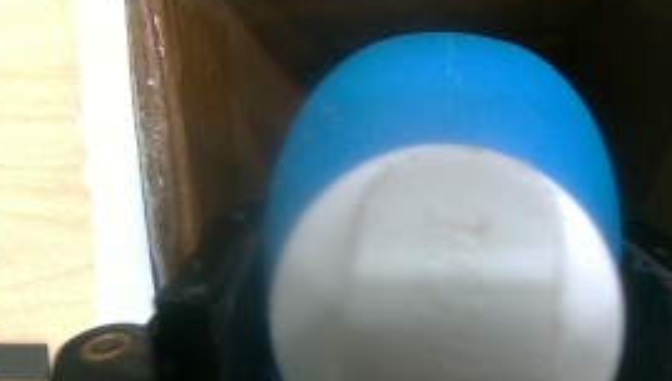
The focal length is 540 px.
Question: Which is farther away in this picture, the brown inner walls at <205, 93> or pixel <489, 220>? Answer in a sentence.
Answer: When the brown inner walls at <205, 93> and pixel <489, 220> are compared by camera distance, the farther is the brown inner walls at <205, 93>.

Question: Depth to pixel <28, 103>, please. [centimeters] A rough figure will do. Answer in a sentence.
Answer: Looking through the camera, pixel <28, 103> is about 28 cm away.

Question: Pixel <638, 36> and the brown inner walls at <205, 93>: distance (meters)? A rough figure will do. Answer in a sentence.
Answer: Pixel <638, 36> and the brown inner walls at <205, 93> sit about 0.10 m from each other.

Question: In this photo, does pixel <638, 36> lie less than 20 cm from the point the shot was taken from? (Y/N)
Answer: Y

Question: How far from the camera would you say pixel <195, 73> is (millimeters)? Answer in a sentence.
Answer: From the lens, pixel <195, 73> is about 94 mm away.

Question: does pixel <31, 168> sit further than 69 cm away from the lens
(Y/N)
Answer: N

